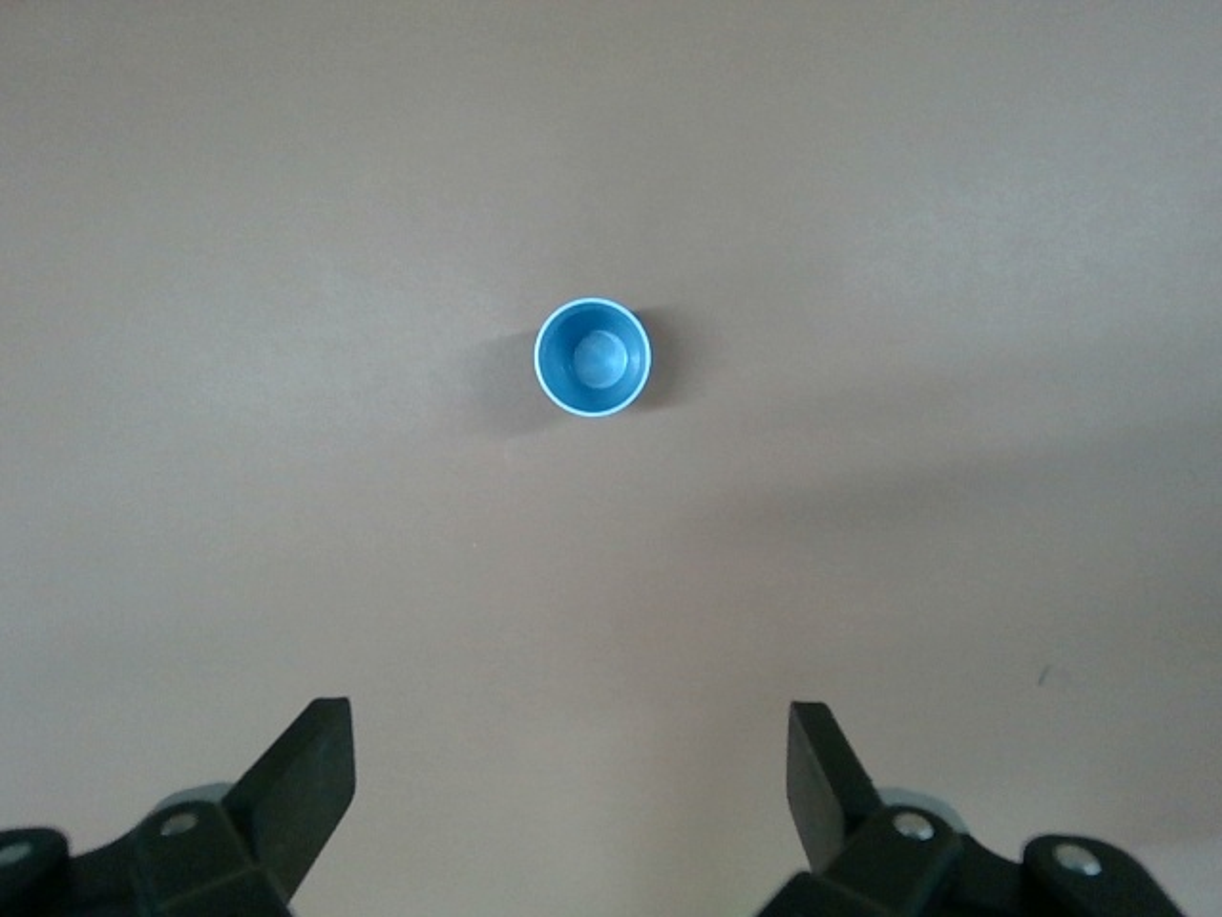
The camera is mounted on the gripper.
Width-wise, the blue cup comes in at 0.082 m.
Judging by eye, the blue cup is 0.569 m from the camera.
